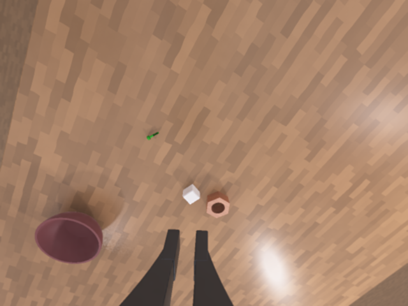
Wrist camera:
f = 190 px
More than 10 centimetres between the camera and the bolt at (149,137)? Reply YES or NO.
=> YES
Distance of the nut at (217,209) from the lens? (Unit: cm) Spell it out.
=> twenty-nine centimetres
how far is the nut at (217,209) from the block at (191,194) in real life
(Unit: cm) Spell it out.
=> five centimetres
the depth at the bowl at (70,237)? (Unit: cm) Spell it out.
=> thirty centimetres
